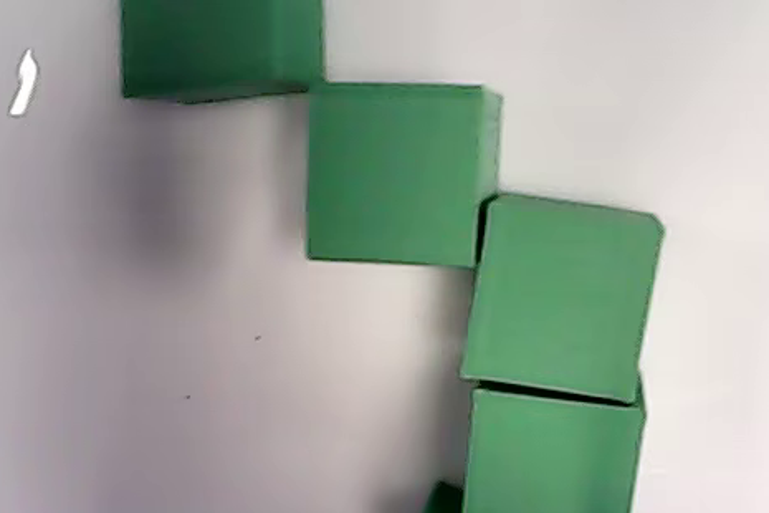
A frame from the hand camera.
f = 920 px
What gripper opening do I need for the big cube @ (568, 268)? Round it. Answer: My estimate is 2 cm.
